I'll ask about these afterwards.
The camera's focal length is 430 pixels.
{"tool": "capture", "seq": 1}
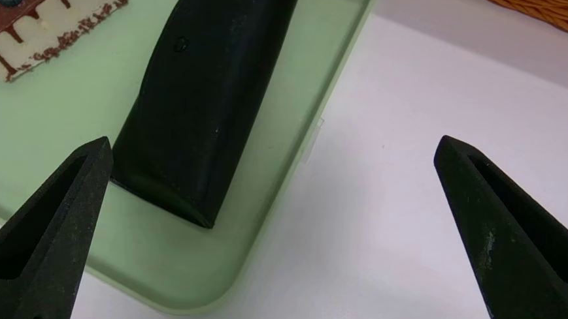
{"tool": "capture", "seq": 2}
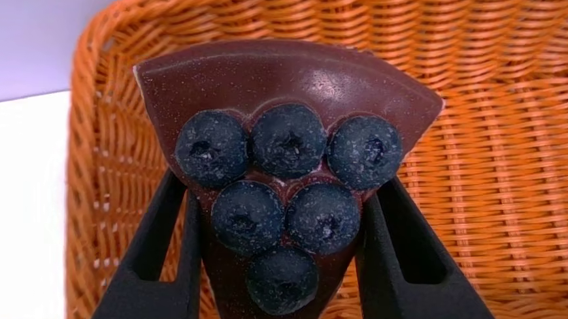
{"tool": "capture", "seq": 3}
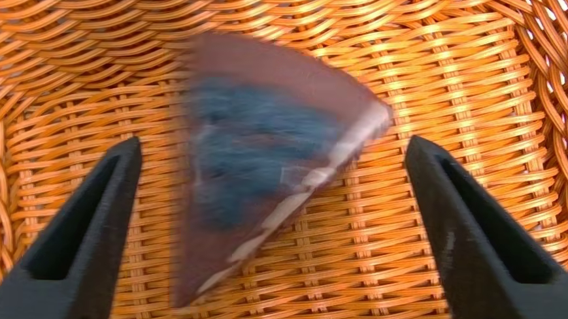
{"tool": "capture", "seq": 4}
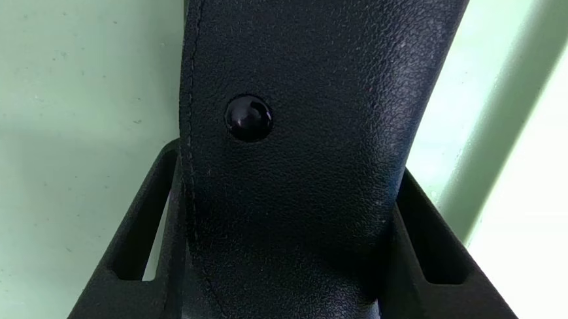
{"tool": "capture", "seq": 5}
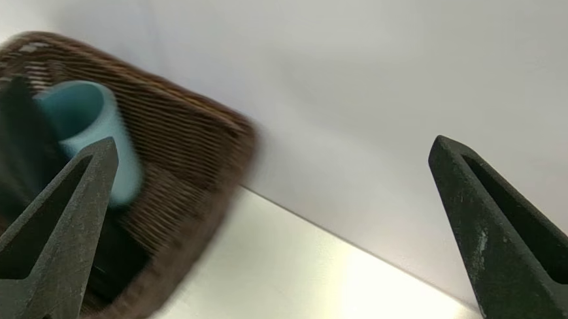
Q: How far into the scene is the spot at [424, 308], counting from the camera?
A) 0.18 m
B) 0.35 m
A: B) 0.35 m
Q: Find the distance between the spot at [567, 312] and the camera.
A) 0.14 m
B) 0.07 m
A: B) 0.07 m
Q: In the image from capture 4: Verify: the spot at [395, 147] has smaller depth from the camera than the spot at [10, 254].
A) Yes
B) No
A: A) Yes
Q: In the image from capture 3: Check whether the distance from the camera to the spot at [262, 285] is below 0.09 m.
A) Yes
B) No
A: B) No
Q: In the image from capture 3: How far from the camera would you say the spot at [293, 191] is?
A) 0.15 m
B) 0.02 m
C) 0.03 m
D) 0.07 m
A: A) 0.15 m
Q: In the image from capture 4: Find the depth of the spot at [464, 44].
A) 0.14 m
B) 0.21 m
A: A) 0.14 m
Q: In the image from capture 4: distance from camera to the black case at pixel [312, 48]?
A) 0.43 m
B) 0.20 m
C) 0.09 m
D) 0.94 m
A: C) 0.09 m
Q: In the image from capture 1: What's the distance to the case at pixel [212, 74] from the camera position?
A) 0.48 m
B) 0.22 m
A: B) 0.22 m
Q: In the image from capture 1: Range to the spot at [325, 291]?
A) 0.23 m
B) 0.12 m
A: A) 0.23 m
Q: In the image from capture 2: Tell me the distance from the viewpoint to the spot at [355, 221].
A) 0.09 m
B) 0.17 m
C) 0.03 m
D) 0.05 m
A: A) 0.09 m
